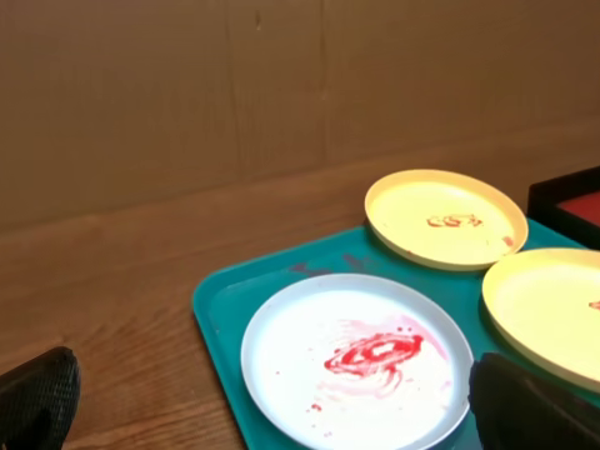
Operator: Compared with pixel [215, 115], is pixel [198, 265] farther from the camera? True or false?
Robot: false
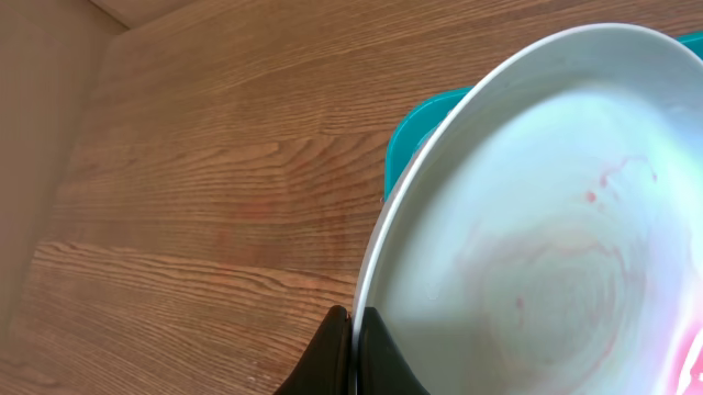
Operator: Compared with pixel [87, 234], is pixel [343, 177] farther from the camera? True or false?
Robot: false
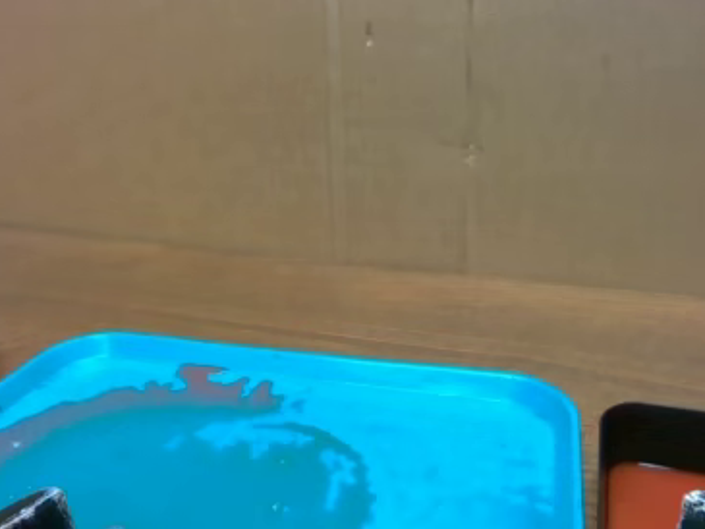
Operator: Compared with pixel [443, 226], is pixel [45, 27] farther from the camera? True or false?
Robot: true
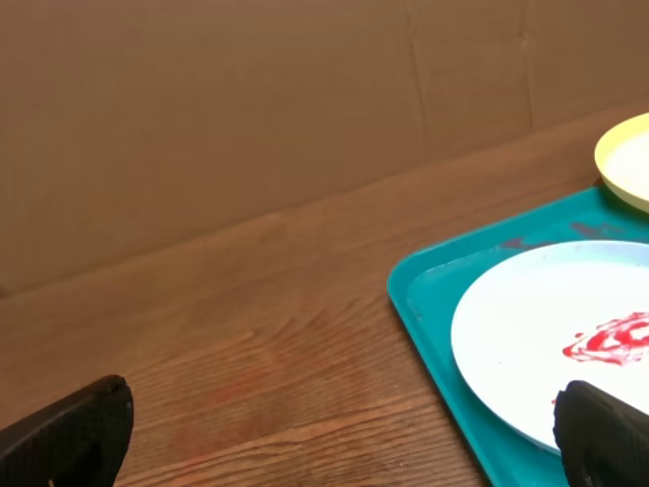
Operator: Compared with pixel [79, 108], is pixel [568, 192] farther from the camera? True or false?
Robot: false
